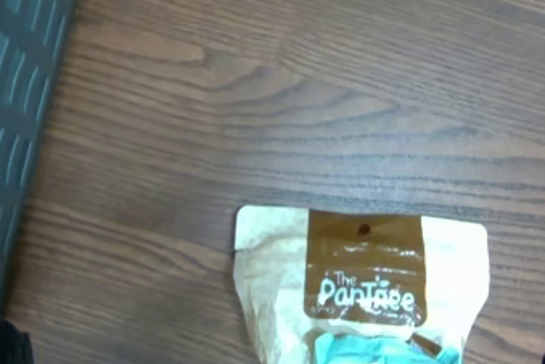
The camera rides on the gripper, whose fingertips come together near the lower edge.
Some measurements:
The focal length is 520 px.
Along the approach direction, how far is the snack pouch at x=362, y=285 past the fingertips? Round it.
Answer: Close to 17 centimeters.
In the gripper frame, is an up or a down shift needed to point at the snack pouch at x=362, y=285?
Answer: It's down in the gripper's frame.
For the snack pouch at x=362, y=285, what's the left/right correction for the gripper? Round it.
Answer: Should be 5 centimeters right.
